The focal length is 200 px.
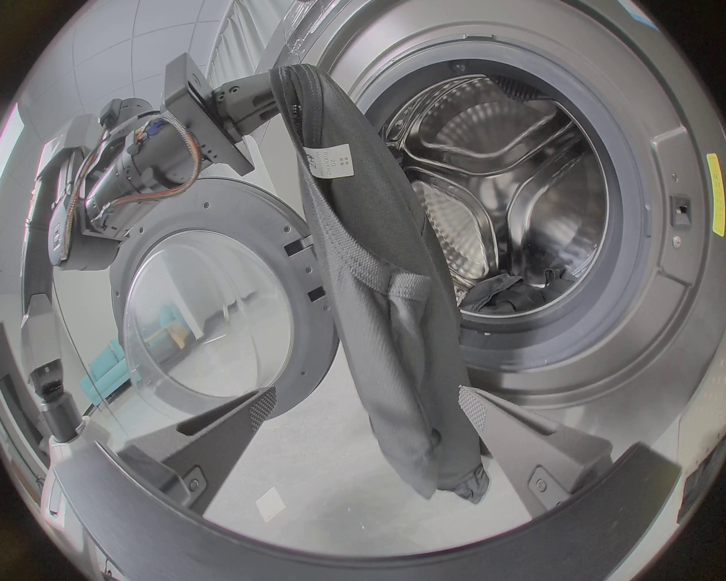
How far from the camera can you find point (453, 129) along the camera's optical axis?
0.32 metres

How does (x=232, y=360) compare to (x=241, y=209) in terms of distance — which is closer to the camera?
(x=241, y=209)

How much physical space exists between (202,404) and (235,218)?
1.169 feet

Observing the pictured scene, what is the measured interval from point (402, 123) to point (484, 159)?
0.21 m

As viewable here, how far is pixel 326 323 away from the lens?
311mm

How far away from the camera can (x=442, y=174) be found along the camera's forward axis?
383 millimetres

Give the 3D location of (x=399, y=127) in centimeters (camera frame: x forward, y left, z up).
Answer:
(37.5, -8.5, 38.3)

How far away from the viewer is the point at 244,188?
237 millimetres

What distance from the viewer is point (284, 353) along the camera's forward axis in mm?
303

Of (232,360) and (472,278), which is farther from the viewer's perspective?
(472,278)

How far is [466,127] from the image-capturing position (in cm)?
30.3

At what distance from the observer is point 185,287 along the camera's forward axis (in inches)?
9.79

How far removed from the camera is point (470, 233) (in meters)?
0.42

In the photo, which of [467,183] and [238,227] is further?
[467,183]

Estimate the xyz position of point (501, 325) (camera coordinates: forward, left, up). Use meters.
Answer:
(0.231, -0.187, -0.048)

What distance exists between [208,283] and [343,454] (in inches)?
20.04

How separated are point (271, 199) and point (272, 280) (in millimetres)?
120

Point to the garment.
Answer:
(394,303)
